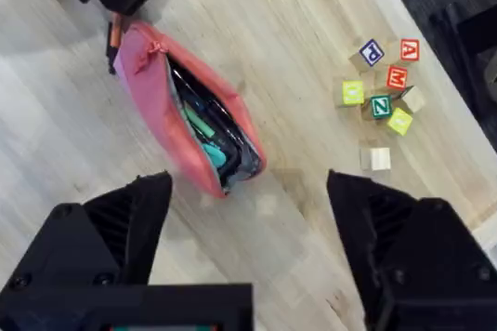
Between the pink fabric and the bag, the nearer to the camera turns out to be the pink fabric.
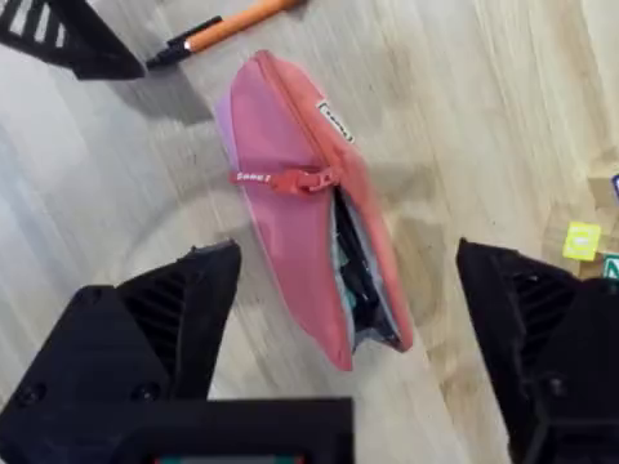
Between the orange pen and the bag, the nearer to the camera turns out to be the bag.
